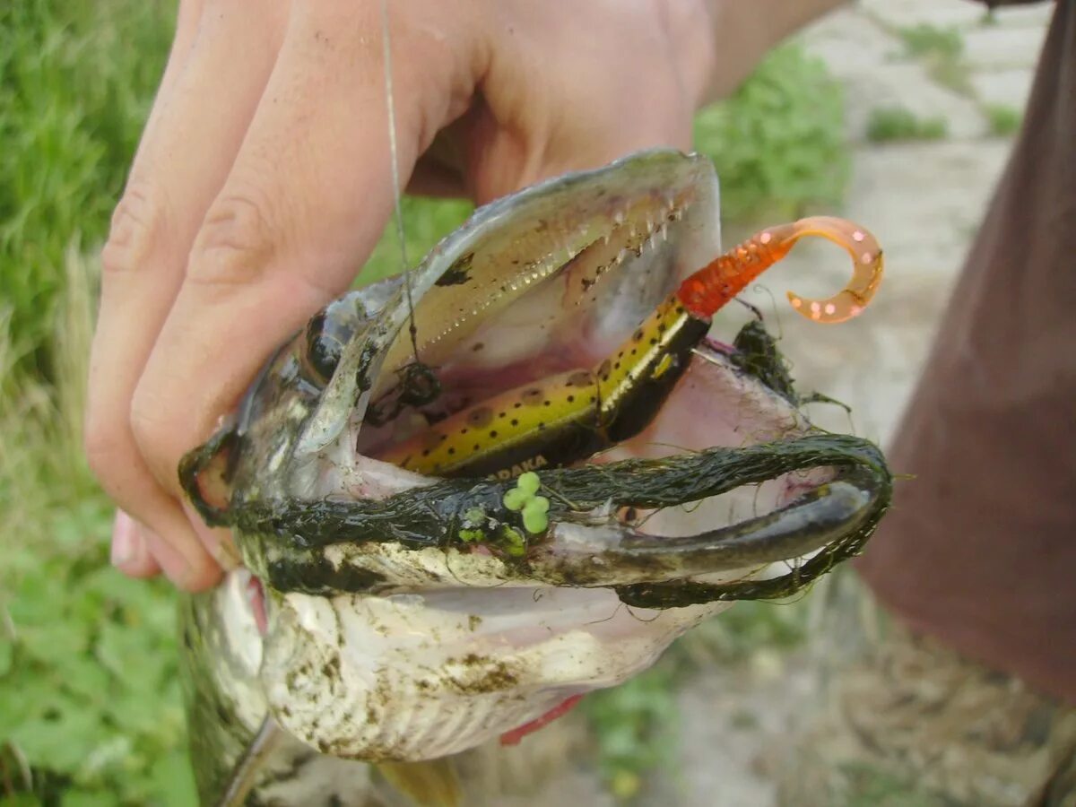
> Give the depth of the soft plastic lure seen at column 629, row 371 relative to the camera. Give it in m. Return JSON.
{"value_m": 0.237}
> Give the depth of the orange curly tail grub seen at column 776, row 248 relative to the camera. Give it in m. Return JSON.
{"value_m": 0.223}
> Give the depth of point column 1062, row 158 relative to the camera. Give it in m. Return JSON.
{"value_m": 0.329}
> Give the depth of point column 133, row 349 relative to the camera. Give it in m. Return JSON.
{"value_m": 0.281}
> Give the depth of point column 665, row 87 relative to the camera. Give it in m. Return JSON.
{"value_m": 0.281}
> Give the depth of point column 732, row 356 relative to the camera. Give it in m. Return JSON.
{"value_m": 0.235}
